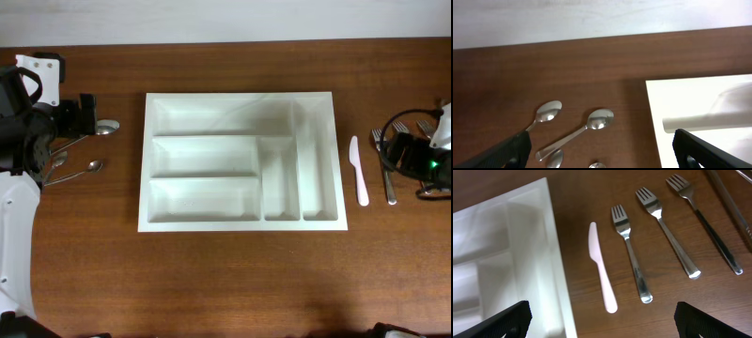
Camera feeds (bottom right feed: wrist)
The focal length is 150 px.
How much space is there between your fingertips and the white plastic knife seen at (602, 265) (meters)? Just the number.
0.192
